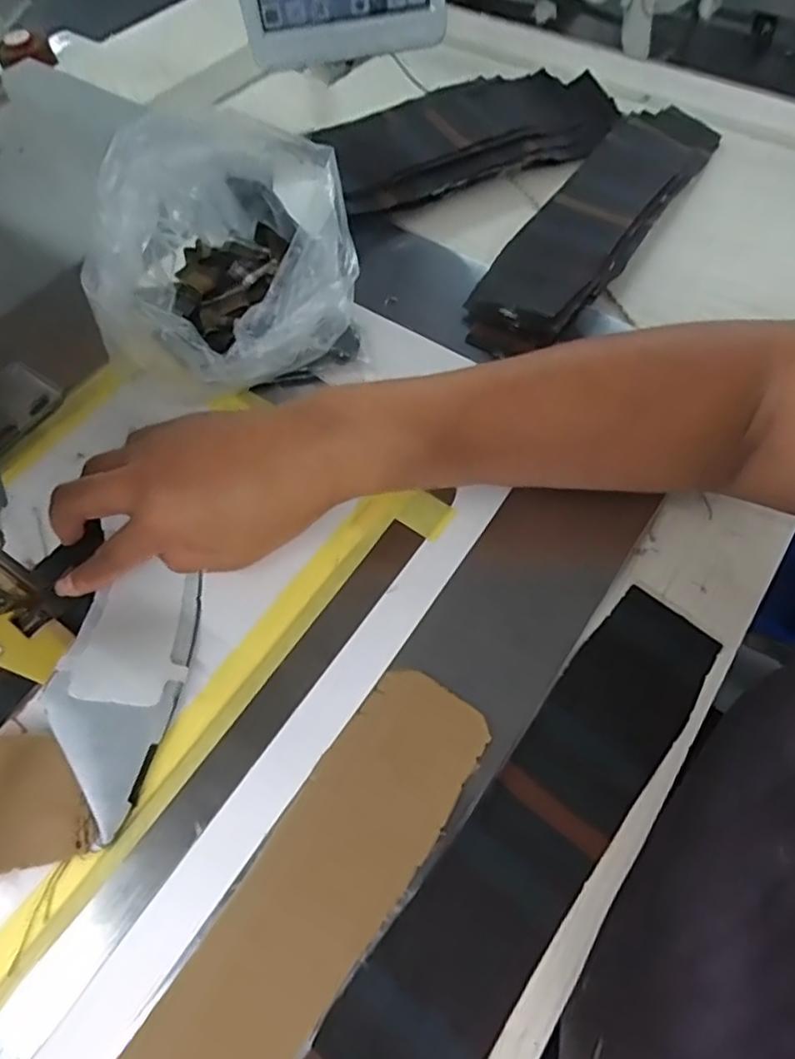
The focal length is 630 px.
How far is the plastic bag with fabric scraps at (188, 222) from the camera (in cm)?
39.4
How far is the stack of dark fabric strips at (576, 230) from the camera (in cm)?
47.8
